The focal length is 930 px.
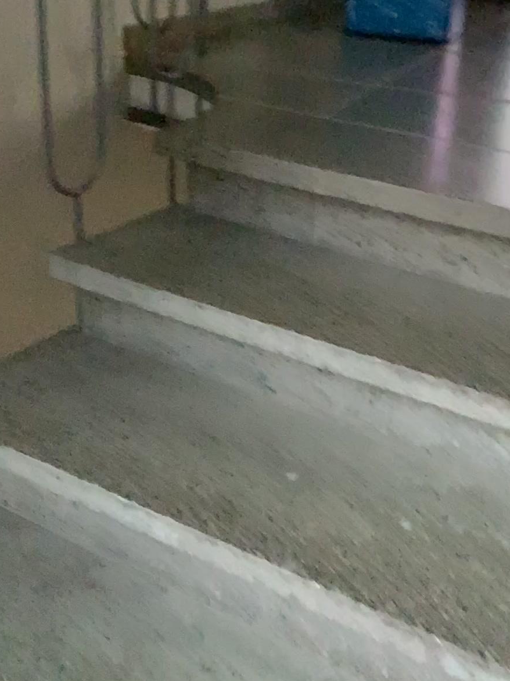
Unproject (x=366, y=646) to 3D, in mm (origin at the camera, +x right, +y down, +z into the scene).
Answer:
(144, 392, 1210)

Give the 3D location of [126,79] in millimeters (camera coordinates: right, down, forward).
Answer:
(-353, -718, 2553)

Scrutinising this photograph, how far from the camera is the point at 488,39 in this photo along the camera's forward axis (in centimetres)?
330

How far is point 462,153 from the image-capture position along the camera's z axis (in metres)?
1.78

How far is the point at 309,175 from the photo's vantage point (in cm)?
170

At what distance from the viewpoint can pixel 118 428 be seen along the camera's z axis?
148cm

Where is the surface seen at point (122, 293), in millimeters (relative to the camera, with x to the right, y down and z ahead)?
(-221, -80, 1566)

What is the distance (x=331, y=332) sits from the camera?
1.43 m

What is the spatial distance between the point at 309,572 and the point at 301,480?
19 centimetres

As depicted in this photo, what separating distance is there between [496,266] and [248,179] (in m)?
0.52

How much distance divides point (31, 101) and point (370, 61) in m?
0.99

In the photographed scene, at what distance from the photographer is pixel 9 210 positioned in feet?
7.42

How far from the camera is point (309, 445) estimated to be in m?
1.44

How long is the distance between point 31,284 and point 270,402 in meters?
1.06

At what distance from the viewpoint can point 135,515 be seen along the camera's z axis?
1.31m

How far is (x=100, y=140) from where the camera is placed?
257 centimetres
